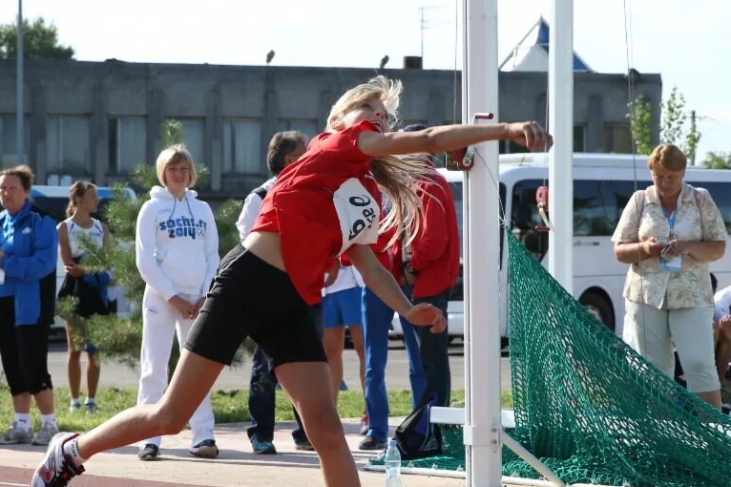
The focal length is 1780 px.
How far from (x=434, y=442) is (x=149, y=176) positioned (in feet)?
18.5

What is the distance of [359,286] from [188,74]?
45142mm

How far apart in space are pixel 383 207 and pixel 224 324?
0.86 meters

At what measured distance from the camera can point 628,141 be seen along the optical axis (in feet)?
192

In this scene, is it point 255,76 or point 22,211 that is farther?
point 255,76

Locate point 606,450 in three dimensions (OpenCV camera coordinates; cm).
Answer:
(130, 111, 959)

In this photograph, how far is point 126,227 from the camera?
15.7 m

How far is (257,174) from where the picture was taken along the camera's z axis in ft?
192

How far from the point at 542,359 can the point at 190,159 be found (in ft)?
9.84

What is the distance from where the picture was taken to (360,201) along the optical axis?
21.2 feet

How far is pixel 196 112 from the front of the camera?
2247 inches

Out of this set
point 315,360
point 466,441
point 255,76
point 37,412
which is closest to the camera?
point 315,360

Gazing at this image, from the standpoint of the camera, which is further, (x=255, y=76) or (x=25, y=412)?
(x=255, y=76)

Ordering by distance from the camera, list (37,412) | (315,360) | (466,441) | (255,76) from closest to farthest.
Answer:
(315,360), (466,441), (37,412), (255,76)

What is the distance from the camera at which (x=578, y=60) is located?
64.7 meters

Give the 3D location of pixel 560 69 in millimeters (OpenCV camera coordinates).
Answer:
(1353, -1207, 12355)

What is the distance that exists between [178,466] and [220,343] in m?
4.88

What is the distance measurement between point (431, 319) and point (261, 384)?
16.0ft

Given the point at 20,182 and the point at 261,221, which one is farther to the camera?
the point at 20,182

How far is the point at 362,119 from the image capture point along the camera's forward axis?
6589 millimetres

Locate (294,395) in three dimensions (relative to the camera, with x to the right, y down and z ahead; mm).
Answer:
(-257, 550, 6447)

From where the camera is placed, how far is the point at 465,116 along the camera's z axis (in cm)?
920

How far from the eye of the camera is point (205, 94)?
187 feet
